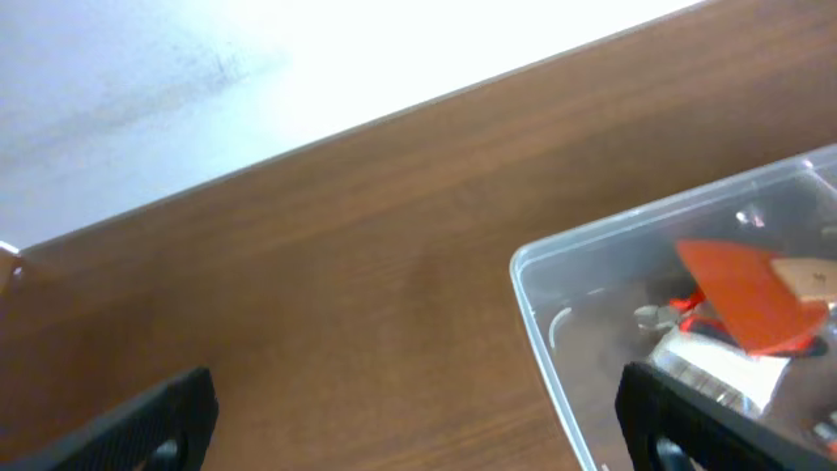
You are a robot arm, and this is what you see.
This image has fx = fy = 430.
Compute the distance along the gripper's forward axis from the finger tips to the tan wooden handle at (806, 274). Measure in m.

0.183 m

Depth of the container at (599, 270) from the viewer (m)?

0.342 m

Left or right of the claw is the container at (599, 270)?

right

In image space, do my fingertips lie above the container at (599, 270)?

no

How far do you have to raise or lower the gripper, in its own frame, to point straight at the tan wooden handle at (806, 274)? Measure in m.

0.081 m down

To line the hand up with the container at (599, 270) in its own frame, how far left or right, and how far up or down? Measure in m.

0.145 m right / 0.102 m down

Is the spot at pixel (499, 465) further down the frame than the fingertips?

yes

